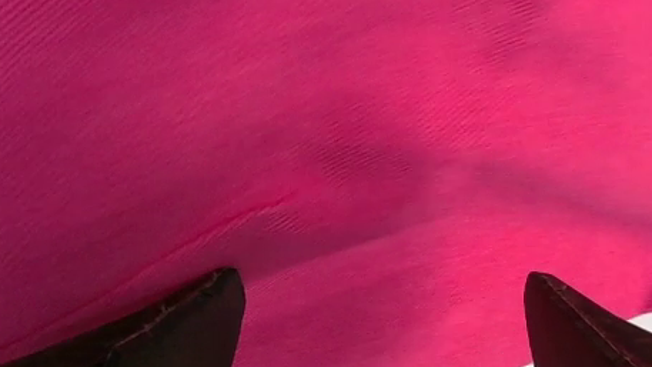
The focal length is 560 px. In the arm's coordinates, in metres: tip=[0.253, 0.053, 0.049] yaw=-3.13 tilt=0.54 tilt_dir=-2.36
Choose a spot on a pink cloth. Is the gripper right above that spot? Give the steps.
Pink cloth: at (385, 94)
Where the gripper would land: (357, 249)
Error right in the picture ~ 0.008 m
Error up in the picture ~ 0.047 m
Picture right, in the arm's axes = (cos(yaw), sin(yaw)) = (cos(-3.13), sin(-3.13)) = (-1.000, -0.012)
Picture up, in the arm's axes = (-sin(yaw), cos(yaw)) = (0.012, -1.000)
Move = error right * picture right + error up * picture up = 0.008 * (-1.000, -0.012) + 0.047 * (0.012, -1.000) = (-0.007, -0.047) m
Goal = tip + move = (0.253, 0.053) + (-0.007, -0.047) = (0.246, 0.006) m
Length of the move = sqrt((-0.007)**2 + (-0.047)**2) = 0.048 m
Lined up (within 0.02 m)? 0.048 >= 0.02, so no
